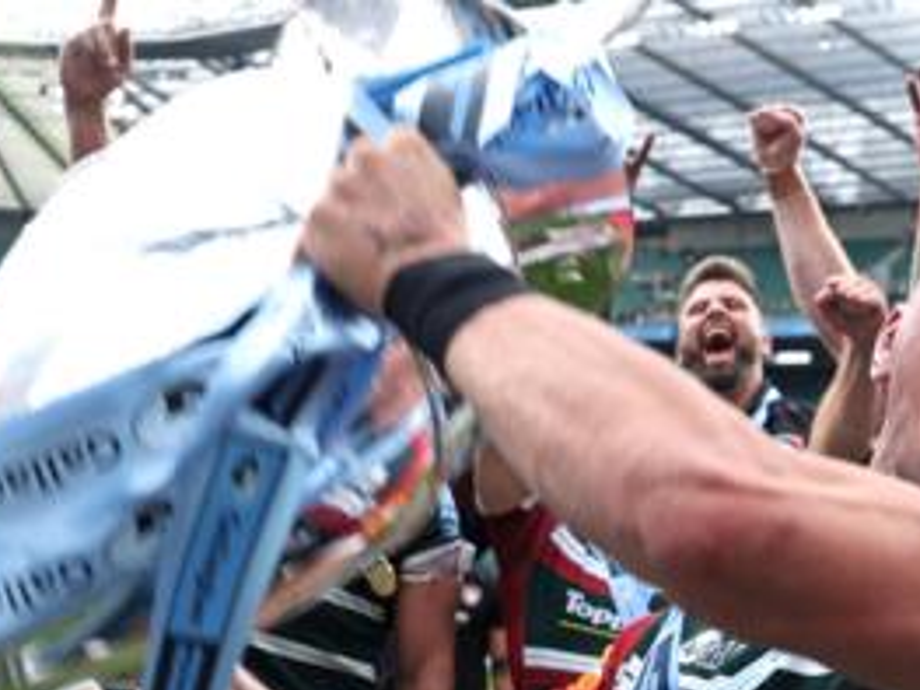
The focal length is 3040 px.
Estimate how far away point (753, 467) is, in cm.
196.4
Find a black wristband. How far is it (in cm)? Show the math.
Location: (446, 299)
Edge pixels: (393, 323), (505, 267)
Span in the image = √((505 − 393)² + (323 − 267)²) = 125 px
Real span ≈ 7.8 cm
Depth = focal length × real span / span in the image = 3040 × 7.8 / 125 = 189.7 cm
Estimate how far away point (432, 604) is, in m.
4.698
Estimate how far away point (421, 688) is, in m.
4.691
